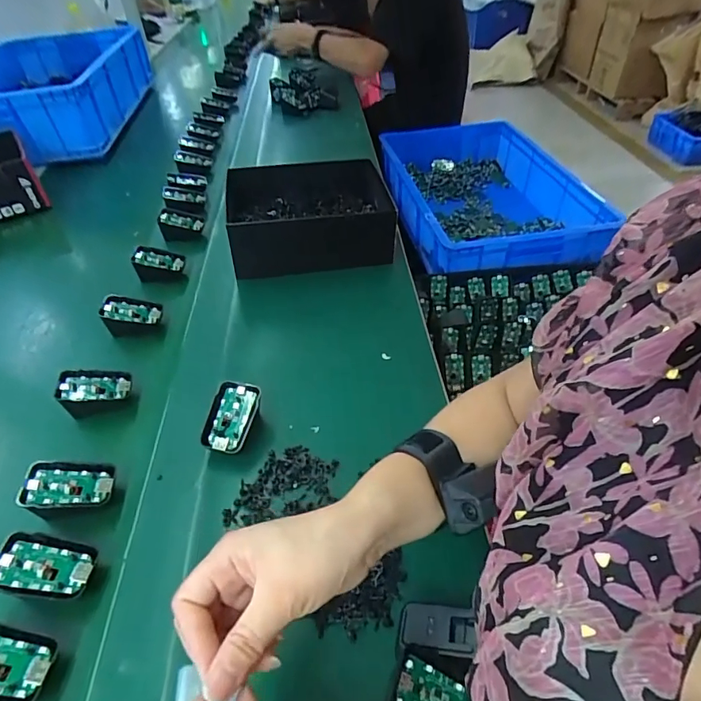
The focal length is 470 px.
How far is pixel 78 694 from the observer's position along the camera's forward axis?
1.053 feet

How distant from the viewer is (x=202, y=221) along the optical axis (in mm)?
745

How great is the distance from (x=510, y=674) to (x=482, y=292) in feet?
2.57

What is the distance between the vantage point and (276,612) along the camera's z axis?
9.68 inches

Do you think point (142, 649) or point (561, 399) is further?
point (142, 649)

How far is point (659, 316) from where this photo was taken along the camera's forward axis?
0.687 ft

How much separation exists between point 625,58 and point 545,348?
234.8 cm

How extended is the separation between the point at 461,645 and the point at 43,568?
310 millimetres

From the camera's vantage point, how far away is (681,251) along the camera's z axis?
216 mm

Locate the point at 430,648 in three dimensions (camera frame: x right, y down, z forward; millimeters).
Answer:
(53, 197, 312)

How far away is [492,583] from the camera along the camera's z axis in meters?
0.24

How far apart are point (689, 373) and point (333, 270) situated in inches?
20.46

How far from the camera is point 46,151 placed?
90.7cm

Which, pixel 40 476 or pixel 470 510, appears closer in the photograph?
pixel 470 510

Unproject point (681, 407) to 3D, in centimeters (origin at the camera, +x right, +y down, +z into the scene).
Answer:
(14.1, 2.4, 20.0)

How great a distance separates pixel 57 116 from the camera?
0.86m

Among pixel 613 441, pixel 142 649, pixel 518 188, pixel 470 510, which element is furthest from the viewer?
pixel 518 188

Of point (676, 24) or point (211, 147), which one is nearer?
point (211, 147)

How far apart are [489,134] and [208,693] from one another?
4.459ft

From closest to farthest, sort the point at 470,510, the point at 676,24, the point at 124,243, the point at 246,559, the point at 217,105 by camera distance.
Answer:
the point at 246,559
the point at 470,510
the point at 124,243
the point at 217,105
the point at 676,24

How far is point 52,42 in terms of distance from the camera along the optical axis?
110.7 cm

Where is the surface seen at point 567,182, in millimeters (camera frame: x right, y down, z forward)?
(481, -372, 1045)

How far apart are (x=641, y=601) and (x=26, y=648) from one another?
0.38m
